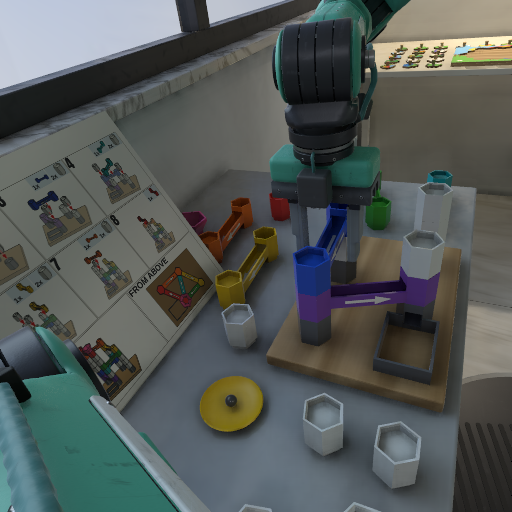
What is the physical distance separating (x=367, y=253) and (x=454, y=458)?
31.9 cm

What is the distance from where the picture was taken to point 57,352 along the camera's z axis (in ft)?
0.588

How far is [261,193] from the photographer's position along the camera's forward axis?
0.906 meters

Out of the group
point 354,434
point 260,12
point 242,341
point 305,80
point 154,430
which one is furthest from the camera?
point 260,12

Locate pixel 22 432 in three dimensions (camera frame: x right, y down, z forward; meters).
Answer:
(-0.047, 0.036, 0.084)

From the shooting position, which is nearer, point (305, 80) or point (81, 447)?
point (81, 447)

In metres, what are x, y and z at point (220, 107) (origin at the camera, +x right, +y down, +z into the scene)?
(-0.085, -0.354, 0.987)

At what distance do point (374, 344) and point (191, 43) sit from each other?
751mm

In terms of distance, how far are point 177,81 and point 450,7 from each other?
64.32 inches

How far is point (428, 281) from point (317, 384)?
0.563ft

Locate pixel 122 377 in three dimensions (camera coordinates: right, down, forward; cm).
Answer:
(-15.8, 14.4, 49.0)

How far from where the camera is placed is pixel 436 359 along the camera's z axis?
0.465m

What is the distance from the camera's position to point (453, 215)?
0.742m

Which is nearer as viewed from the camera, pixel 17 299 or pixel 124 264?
pixel 17 299

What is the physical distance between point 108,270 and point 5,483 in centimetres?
45.6

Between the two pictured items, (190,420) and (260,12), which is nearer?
(190,420)

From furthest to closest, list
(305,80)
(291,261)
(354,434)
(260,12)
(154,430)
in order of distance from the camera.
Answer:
(260,12)
(291,261)
(154,430)
(354,434)
(305,80)

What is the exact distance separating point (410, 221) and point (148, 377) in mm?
515

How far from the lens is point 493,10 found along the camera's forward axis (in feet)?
5.789

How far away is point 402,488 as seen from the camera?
377mm

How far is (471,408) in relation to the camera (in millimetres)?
918

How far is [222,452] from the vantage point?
426mm

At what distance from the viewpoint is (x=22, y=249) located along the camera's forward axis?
44.8 centimetres
